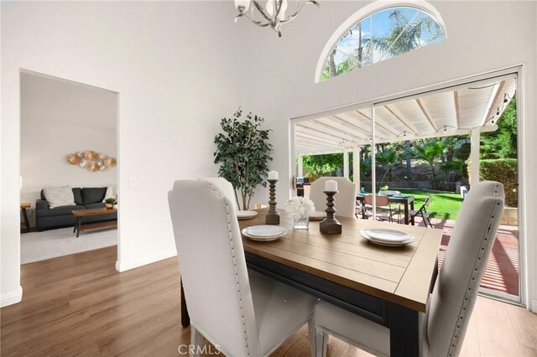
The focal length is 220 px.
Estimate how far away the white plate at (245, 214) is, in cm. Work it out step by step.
Endpoints: (236, 214), (257, 214)
Real span ≈ 17.9 cm
Apparent span = 257 − 236 = 21 px
Distance = focal length × real span ÷ apparent span = 220 × 17.9 ÷ 21 = 187.5 cm
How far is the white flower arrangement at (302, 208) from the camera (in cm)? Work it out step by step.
Endpoints: (285, 207), (315, 207)
Real span ≈ 17.7 cm
Apparent span = 315 − 285 = 30 px
Distance = focal length × real span ÷ apparent span = 220 × 17.7 ÷ 30 = 129.8 cm
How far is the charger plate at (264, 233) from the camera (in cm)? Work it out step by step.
Endpoints: (241, 233), (286, 233)
Real span ≈ 25.5 cm
Apparent span = 286 − 241 = 45 px
Distance = focal length × real span ÷ apparent span = 220 × 25.5 ÷ 45 = 124.7 cm
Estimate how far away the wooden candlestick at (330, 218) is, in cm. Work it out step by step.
Endpoints: (330, 191), (330, 235)
Real span ≈ 26.3 cm
Apparent span = 235 − 191 = 44 px
Distance = focal length × real span ÷ apparent span = 220 × 26.3 ÷ 44 = 131.5 cm
